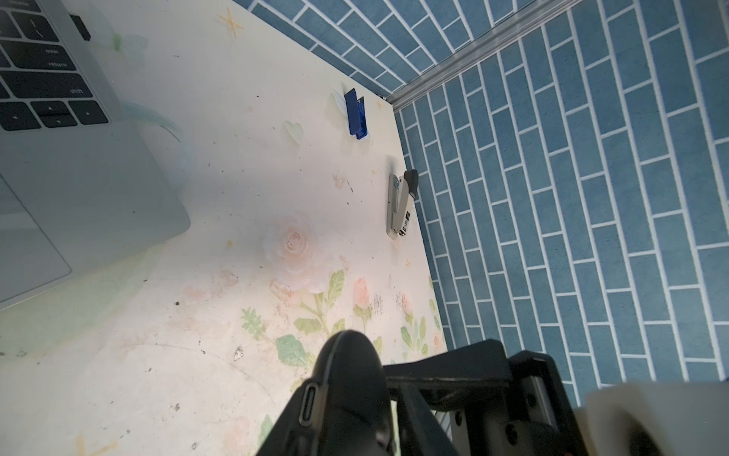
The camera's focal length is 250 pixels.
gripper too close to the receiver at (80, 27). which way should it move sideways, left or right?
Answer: right
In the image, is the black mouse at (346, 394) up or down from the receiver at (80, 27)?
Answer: down
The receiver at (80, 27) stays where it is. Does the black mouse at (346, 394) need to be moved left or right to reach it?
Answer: left
